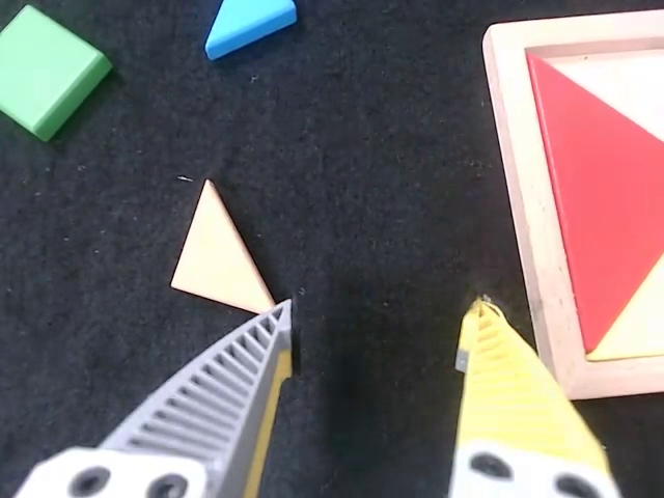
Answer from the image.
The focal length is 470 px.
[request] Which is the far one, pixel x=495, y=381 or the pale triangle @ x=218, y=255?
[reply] The pale triangle @ x=218, y=255
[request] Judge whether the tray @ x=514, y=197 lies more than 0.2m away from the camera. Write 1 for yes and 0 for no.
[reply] 0
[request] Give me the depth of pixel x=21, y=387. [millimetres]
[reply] 143mm
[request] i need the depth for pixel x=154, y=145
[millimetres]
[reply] 158mm
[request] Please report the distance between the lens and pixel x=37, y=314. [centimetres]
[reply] 15cm
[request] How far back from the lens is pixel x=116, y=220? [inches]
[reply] 6in
